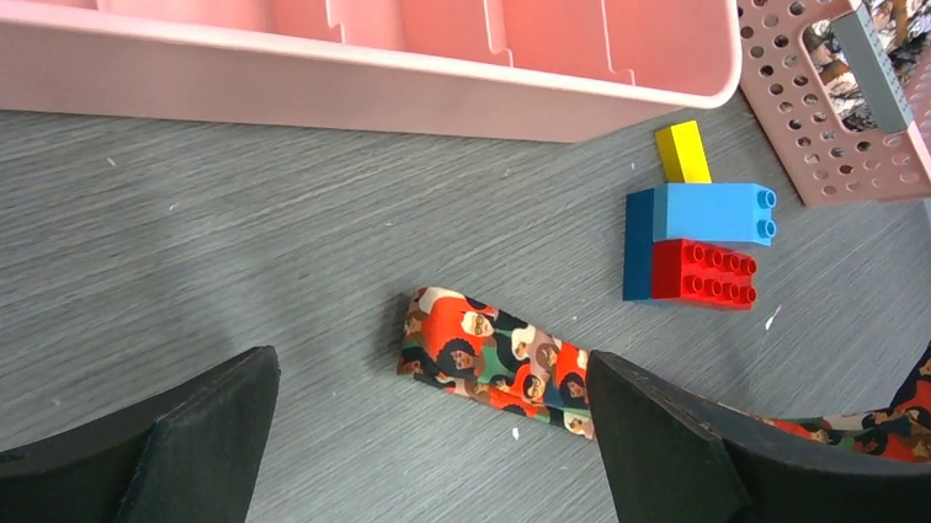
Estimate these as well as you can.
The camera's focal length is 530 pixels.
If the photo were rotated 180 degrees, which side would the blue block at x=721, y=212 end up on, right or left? Left.
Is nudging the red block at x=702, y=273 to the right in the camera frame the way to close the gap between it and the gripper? No.
